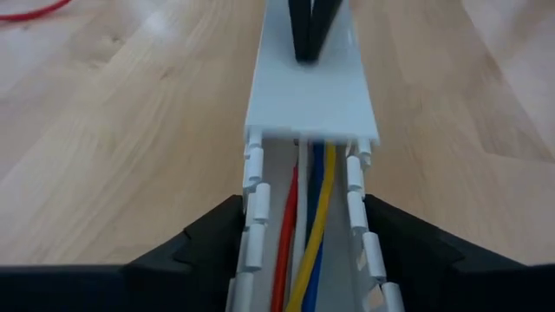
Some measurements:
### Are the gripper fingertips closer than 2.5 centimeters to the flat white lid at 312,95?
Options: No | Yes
No

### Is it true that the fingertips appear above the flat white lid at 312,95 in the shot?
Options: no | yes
no

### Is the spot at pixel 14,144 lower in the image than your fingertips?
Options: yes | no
no

